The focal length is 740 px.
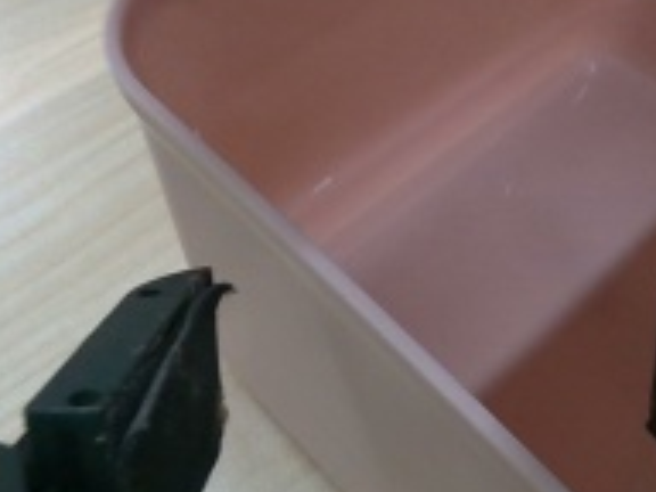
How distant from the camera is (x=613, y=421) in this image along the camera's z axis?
21.9 cm

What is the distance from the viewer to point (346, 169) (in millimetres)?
251

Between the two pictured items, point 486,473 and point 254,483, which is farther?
point 254,483

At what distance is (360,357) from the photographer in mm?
111

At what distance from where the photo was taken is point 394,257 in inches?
9.78

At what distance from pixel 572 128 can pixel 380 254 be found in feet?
0.314

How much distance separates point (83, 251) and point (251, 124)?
0.274 feet

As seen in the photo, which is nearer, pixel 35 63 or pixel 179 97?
pixel 179 97

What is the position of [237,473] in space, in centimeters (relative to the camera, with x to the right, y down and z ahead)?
(-2.6, 6.6, 21.5)

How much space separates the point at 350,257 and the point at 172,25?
0.103 meters

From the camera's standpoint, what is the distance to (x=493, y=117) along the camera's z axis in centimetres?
27.9

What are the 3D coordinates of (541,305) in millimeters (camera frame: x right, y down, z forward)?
(71, 20, 241)

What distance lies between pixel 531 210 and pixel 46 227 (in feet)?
0.555

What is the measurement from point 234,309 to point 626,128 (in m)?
0.183

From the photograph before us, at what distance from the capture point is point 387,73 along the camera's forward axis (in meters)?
0.237

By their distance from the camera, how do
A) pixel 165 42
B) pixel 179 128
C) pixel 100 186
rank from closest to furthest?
1. pixel 179 128
2. pixel 165 42
3. pixel 100 186

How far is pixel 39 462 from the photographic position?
7.0 cm

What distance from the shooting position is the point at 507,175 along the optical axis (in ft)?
0.877

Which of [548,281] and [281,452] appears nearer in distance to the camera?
[281,452]

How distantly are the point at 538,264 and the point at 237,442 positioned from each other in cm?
11.5

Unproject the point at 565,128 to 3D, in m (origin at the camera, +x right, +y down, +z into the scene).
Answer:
(0.092, -0.045, 0.280)

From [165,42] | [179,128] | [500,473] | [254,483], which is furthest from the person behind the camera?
[254,483]

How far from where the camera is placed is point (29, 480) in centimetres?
6.9
